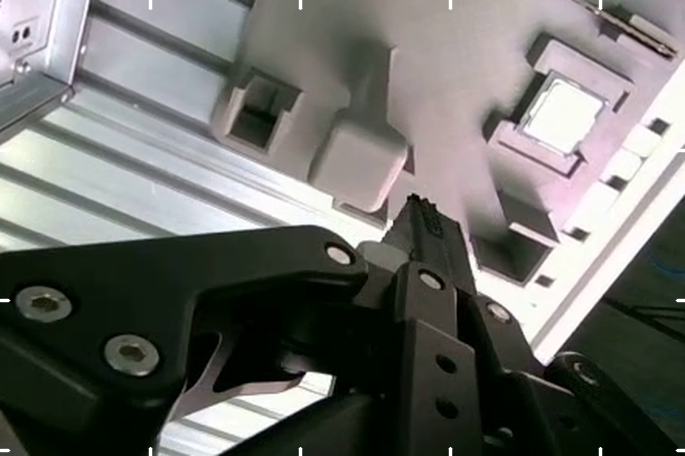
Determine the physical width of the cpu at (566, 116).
3.5 cm
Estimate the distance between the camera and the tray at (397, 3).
31.9 cm
